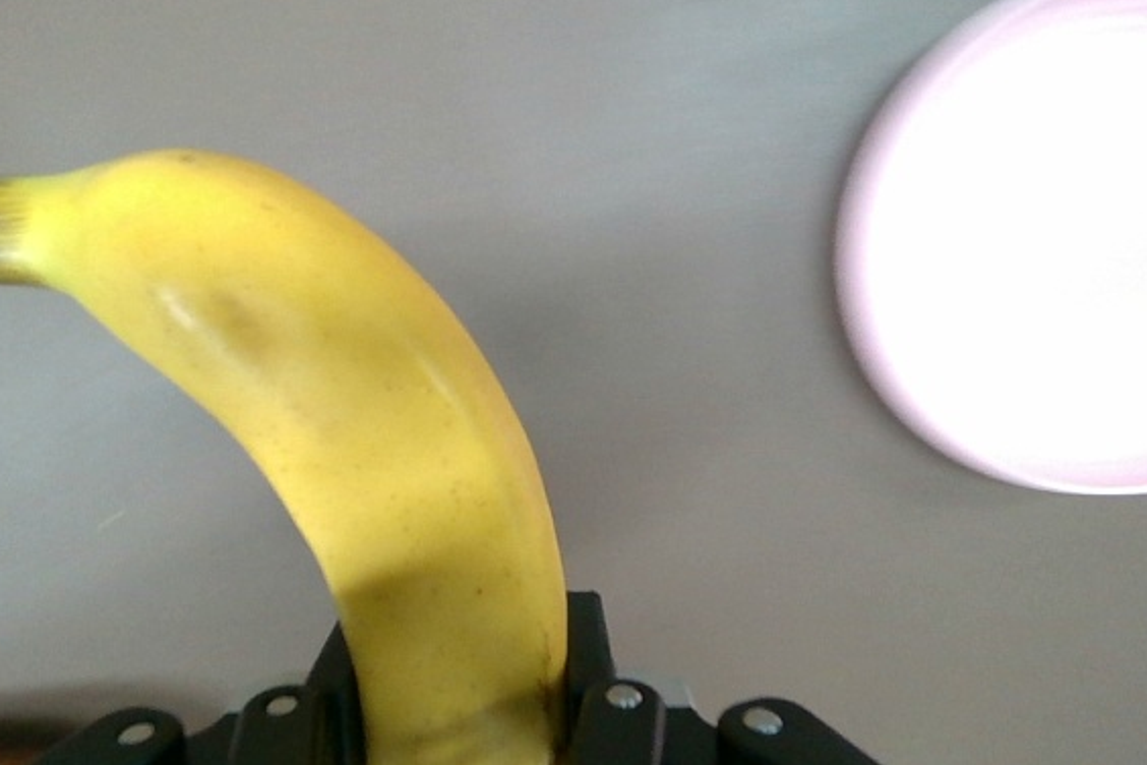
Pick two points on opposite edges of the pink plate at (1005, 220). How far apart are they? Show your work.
Physical size ≈ 18.6 cm
Opposite edges: (1003, 1), (1003, 479)
Apparent size = 479 - 1 = 478 px
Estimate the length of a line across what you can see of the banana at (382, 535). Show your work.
Physical size ≈ 11.8 cm
Opposite edges: (91, 167), (554, 753)
Apparent size = √((554 - 91)² + (753 - 167)²) = 747 px
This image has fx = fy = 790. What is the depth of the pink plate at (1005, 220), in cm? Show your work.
Distance = focal length × physical size / apparent size = 790 × 18.6 / 478 = 30.7 cm
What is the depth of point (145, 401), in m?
0.388
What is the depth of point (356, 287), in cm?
11.5
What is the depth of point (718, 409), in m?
0.349
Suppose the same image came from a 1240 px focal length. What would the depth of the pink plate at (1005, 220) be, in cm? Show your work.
Distance = focal length × physical size / apparent size = 1240 × 18.6 / 478 = 48.3 cm
